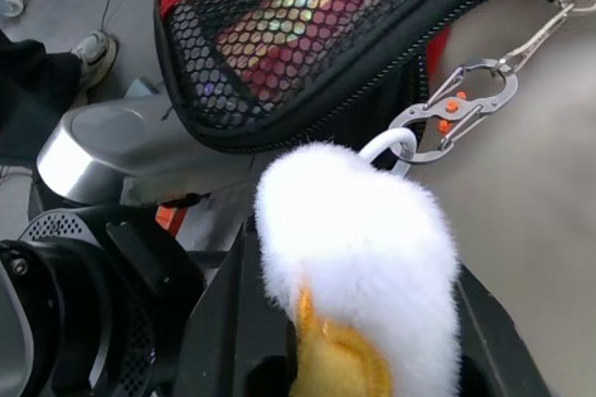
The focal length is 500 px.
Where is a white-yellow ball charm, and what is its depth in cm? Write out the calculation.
Position in the image: (367, 248)
Edges: (290, 319), (454, 299)
Size in pixels = sqrt((454 - 290)^2 + (319 - 299)^2) = 165 px
Real size: about 2.2 cm
Distance = focal length * real size / size in pixels = 500 * 2.2 / 165 = 6.7 cm
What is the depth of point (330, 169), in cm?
7.4
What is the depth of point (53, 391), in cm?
17.4
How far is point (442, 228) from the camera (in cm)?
7.3
